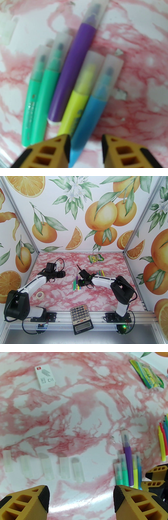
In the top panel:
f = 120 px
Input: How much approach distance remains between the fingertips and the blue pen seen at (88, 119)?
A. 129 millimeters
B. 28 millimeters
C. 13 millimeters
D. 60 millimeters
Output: C
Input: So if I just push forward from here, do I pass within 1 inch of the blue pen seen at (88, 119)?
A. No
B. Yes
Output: B
